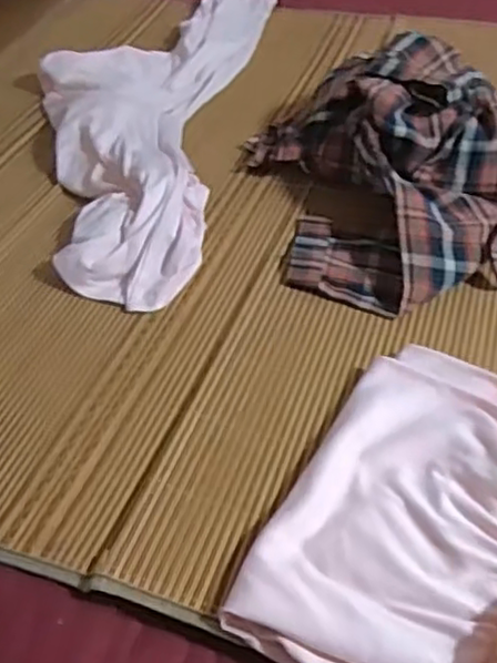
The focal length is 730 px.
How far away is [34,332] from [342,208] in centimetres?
33.9

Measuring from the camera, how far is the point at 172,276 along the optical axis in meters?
0.682

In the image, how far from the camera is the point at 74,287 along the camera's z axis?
0.693 meters

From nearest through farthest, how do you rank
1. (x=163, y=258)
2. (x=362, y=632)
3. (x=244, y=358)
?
1. (x=362, y=632)
2. (x=244, y=358)
3. (x=163, y=258)

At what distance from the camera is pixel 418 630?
1.431 ft

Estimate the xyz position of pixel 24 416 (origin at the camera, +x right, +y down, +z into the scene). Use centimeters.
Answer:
(-18.0, 6.8, 58.3)

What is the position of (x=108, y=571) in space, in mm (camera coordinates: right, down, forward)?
(-91, 154, 476)

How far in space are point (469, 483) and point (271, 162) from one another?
45.4cm

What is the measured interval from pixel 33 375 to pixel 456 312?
374mm

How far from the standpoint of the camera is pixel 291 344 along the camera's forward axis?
63.3 centimetres

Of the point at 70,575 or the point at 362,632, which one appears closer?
the point at 362,632

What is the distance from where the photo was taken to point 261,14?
3.630 feet

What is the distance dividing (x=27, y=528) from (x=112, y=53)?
2.311 ft

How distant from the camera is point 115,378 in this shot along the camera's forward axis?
0.609m

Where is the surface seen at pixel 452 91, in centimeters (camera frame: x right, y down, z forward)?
(20.9, -24.6, 73.7)

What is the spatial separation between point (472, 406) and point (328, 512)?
0.139 m

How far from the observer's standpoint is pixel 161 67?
996 mm

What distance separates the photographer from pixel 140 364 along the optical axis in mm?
620

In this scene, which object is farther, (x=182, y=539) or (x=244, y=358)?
(x=244, y=358)

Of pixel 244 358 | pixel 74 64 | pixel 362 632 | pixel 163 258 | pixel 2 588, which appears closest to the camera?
pixel 362 632

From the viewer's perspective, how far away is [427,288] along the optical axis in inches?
25.51

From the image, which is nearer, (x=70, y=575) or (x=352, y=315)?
(x=70, y=575)

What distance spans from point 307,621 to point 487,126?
1.670 ft
